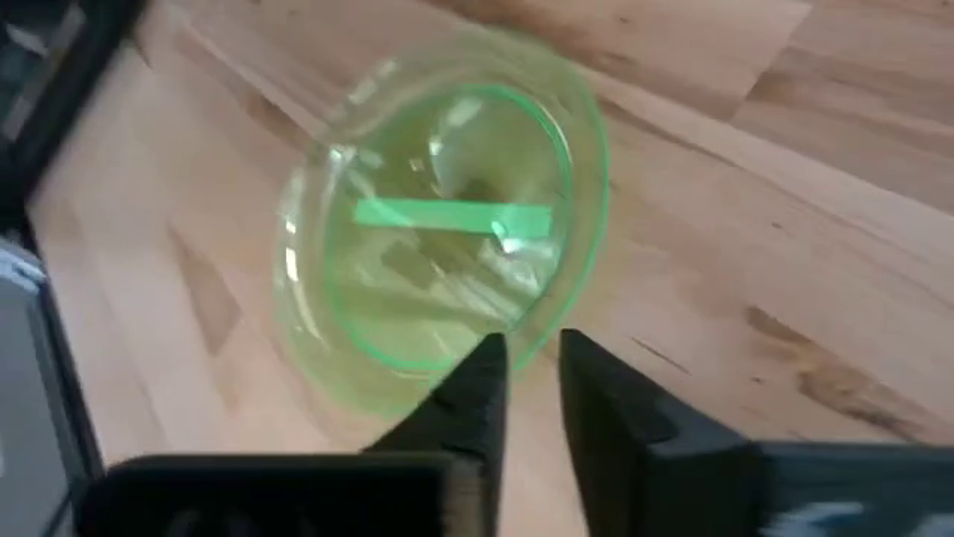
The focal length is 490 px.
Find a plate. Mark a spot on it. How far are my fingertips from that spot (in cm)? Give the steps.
Where the fingertips would meet: pixel (533, 352), depth ~ 10.9 cm
Plate: pixel (446, 237), depth ~ 19.4 cm
Ahead = object depth - fingertip depth = 19.4 - 10.9 = 8.5 cm
Right of the fingertips ~ -2.7 cm
Down from the fingertips ~ -3.1 cm
Distance = sqrt(ahead**2 + right**2 + down**2) = sqrt(8.5**2 + (-2.7)**2 + (-3.1)**2) = 9.4 cm
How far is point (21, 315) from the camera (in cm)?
39.8
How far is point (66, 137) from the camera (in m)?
0.447
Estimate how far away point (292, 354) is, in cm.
22.3
